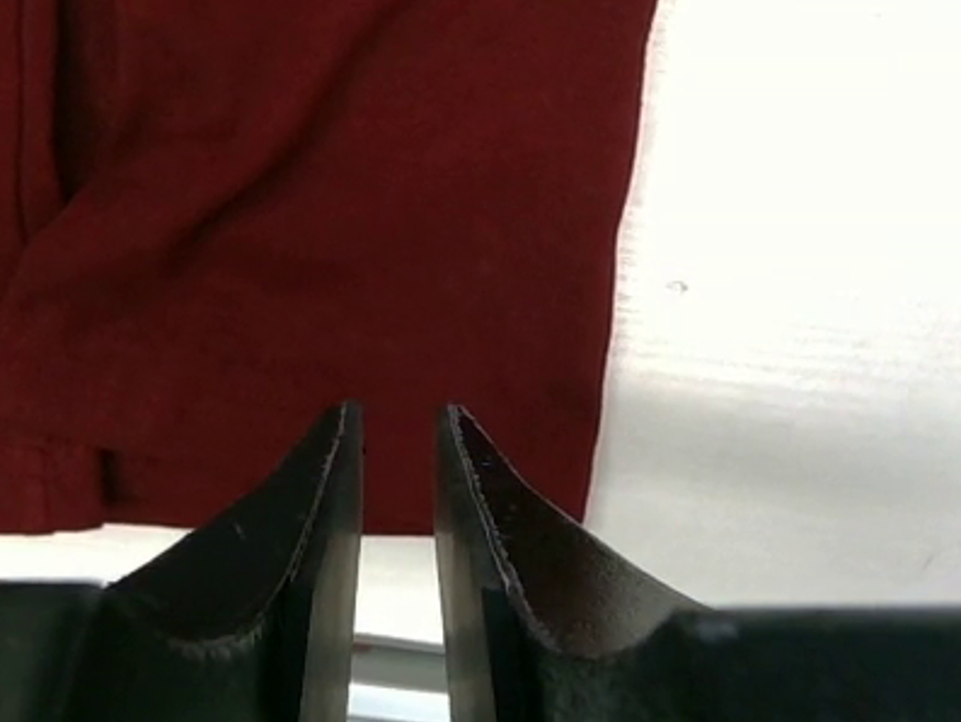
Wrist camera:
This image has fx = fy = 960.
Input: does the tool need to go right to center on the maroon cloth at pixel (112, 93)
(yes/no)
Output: no
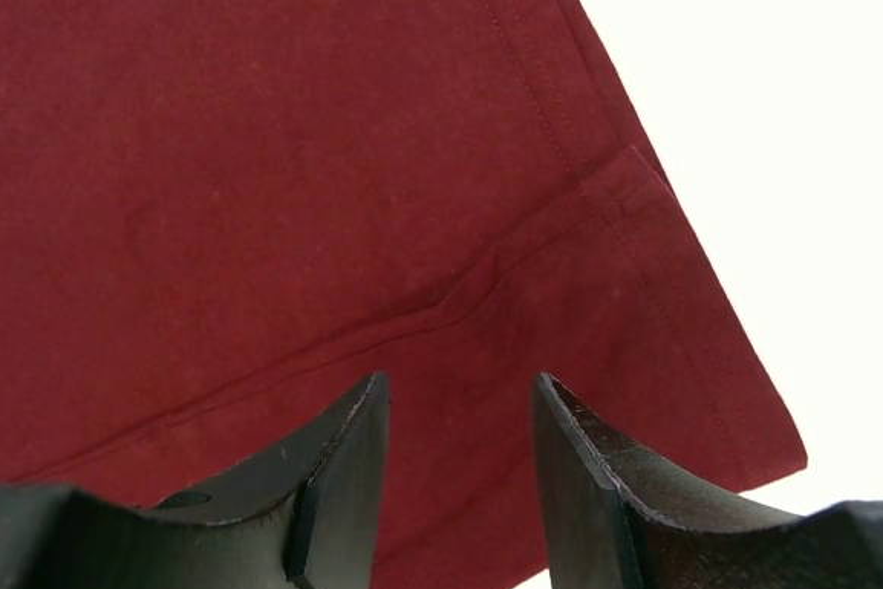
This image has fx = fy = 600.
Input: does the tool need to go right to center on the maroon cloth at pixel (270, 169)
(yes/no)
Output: no
